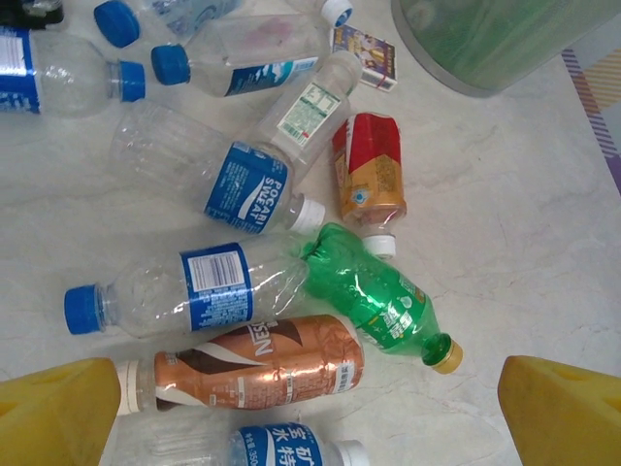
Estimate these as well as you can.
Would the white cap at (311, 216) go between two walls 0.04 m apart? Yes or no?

yes

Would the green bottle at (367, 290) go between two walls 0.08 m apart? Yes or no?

yes

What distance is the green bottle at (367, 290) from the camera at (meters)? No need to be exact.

That's 0.29 m.

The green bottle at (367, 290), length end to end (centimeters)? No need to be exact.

It comes to about 16 cm.

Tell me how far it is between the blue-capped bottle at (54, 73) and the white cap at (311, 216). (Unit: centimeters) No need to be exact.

It's about 20 cm.

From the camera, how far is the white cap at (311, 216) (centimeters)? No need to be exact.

Roughly 30 cm.

